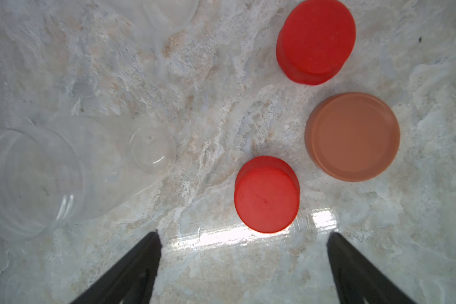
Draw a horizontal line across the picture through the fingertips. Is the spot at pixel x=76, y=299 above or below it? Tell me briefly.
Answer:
In the picture, the spot at pixel x=76, y=299 is below the fingertips.
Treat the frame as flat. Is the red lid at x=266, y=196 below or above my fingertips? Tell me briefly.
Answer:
The red lid at x=266, y=196 appears above the fingertips in the frame.
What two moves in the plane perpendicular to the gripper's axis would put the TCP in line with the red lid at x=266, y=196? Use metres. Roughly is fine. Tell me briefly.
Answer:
You'd move 0.02 m right and 0.04 m down.
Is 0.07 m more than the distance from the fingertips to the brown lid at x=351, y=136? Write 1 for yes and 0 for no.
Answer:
0
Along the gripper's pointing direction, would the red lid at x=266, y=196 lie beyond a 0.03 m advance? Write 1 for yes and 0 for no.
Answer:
1
